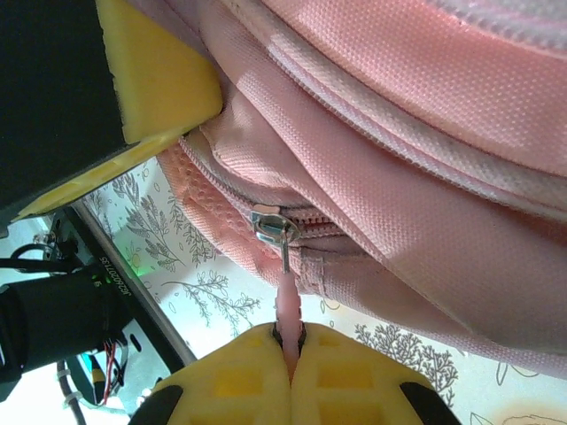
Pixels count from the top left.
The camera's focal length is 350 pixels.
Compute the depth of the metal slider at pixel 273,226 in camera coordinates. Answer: 11.2 cm
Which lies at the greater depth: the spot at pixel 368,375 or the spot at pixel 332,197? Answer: The spot at pixel 332,197
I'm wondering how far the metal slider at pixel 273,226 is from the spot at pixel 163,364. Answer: 17.9 cm
